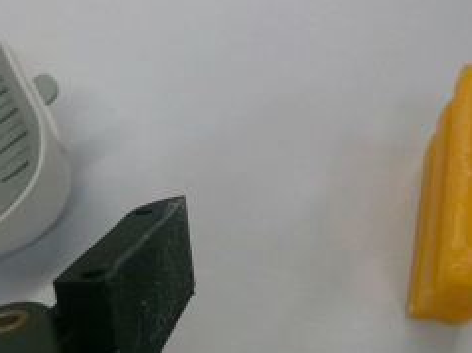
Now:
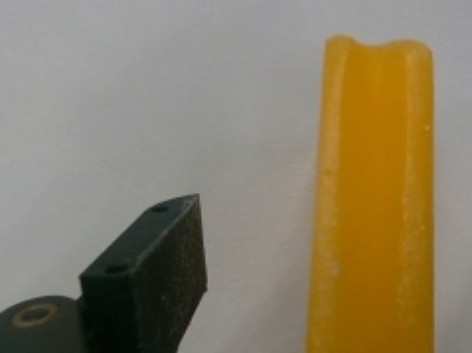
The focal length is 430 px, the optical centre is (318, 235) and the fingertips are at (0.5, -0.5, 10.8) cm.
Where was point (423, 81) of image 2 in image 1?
out of view
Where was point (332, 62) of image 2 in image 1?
[465, 83]
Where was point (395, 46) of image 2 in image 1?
out of view
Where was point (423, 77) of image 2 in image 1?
out of view
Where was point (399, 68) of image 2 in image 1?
out of view
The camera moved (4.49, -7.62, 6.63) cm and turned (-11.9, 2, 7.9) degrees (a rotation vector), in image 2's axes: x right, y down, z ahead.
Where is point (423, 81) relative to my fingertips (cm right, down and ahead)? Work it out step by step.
Match in image 1: out of view, so can't triangulate
Estimated depth ≈ 11.3 cm
Right of the camera = (x - centre x) × depth / focal length = (423 - 318) × 11.3 / 430 = 2.8 cm
Down from the camera = (y - centre y) × depth / focal length = (81 - 235) × 11.3 / 430 = -4.0 cm
Offset = (right, down, depth) - fingertips = (2.8, -4.0, 11.3) - (0.5, -0.5, 10.8) = (2.3, -3.5, 0.5) cm
Would closing now pinch that exact spot? no
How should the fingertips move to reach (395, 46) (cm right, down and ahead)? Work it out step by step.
Match in image 1: out of view, so can't triangulate
Estimated depth ≈ 11.5 cm
Right of the camera = (x - centre x) × depth / focal length = (395 - 318) × 11.5 / 430 = 2.1 cm
Down from the camera = (y - centre y) × depth / focal length = (46 - 235) × 11.5 / 430 = -5.1 cm
Offset = (right, down, depth) - fingertips = (2.1, -5.1, 11.5) - (0.5, -0.5, 10.8) = (1.6, -4.6, 0.7) cm
Would closing now pinch that exact spot? no
